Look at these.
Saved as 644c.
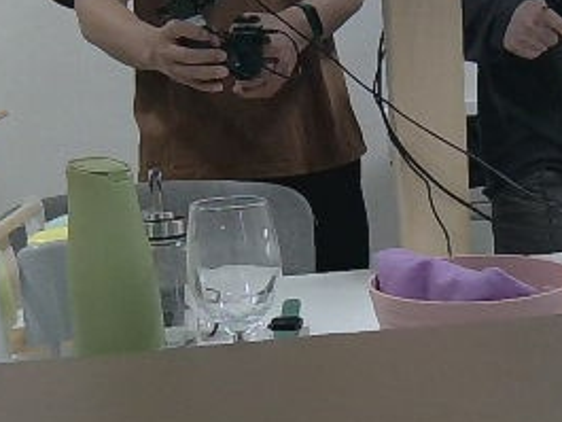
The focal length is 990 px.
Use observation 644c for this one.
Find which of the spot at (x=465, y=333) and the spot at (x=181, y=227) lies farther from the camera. spot at (x=181, y=227)
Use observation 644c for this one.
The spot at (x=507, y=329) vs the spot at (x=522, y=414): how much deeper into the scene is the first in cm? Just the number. 16.3
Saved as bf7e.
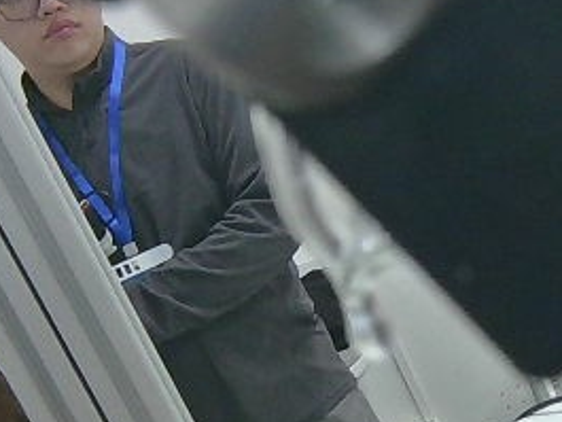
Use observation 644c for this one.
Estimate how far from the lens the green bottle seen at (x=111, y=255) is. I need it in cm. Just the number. 77.2
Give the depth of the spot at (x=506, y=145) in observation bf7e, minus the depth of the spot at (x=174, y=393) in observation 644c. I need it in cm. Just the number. -49.3
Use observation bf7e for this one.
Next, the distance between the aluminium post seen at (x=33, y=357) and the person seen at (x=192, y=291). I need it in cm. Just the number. 92.6
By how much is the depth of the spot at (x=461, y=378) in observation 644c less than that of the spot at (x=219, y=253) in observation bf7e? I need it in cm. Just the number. 80.2
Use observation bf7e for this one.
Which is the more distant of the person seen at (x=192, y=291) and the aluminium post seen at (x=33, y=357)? person
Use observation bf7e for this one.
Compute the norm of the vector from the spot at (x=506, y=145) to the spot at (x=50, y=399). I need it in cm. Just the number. 38.0
